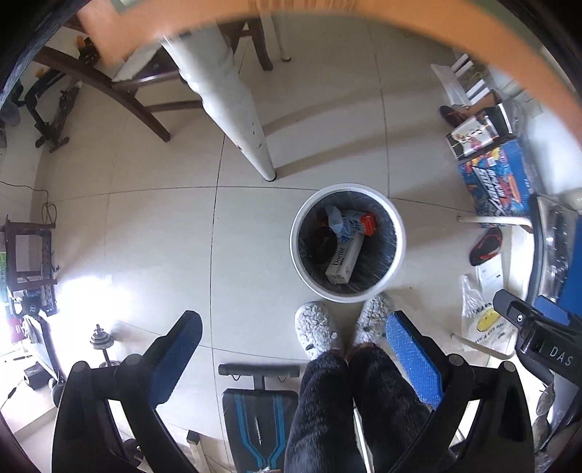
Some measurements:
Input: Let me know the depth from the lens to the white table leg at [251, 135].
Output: That's 359mm.
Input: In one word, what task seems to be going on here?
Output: Tidying
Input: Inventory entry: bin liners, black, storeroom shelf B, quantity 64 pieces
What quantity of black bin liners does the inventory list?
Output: 64 pieces
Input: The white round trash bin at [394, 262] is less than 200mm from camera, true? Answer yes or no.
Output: no
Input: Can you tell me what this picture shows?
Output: A wide-angle view looking down at a tiled floor, where someone in dark trousers and patterned slippers stands by a round white bin, with furniture and clutter around the edges.
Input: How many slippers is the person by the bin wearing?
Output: Two slippers
